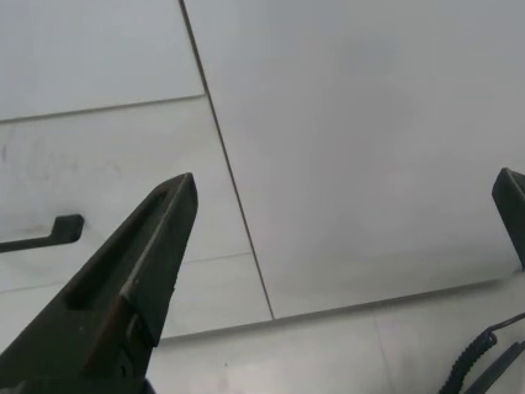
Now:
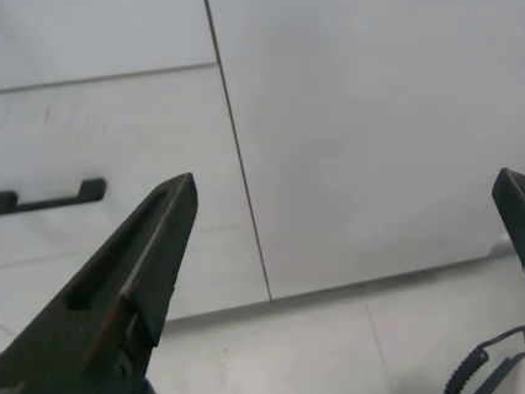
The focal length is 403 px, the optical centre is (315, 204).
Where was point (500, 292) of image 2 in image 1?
[519, 311]
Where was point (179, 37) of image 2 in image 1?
[156, 66]
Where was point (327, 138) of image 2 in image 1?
[337, 170]
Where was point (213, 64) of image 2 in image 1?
[201, 96]
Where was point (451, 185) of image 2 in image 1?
[476, 212]
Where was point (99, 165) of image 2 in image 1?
[72, 202]
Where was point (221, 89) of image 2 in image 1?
[211, 122]
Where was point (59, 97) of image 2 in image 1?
[16, 134]
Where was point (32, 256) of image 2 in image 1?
[9, 287]
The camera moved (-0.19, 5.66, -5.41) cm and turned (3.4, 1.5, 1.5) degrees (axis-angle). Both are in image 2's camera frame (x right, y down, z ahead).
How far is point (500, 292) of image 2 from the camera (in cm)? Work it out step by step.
Same point in image 1: (519, 311)
Lens distortion: small
Corrected for the turn = (519, 311) rotated by (-3.4, -1.5, -1.5) degrees = (512, 330)
Shift in y = 330 - 292 = 38 px
Pixels from centre = 330 - 204 = 126 px
Depth = (focal length * move down - pixels from centre * move ahead) / shift = (403 * 5.66 - 126 * (-5.41)) / 38 = (2280.98 - (-681.66)) / 38 = 2962.64 / 38 = 78.0 cm
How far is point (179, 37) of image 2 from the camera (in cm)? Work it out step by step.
Same point in image 1: (156, 66)
Lens distortion: small
Corrected for the turn = (156, 66) rotated by (-3.4, -1.5, -1.5) degrees = (143, 95)
Shift in y = 95 - 37 = 58 px
Pixels from centre = 95 - 204 = -109 px
Depth = (focal length * move down - pixels from centre * move ahead) / shift = (403 * 5.66 - (-109) * (-5.41)) / 58 = (2280.98 - 589.69) / 58 = 1691.29 / 58 = 29.2 cm
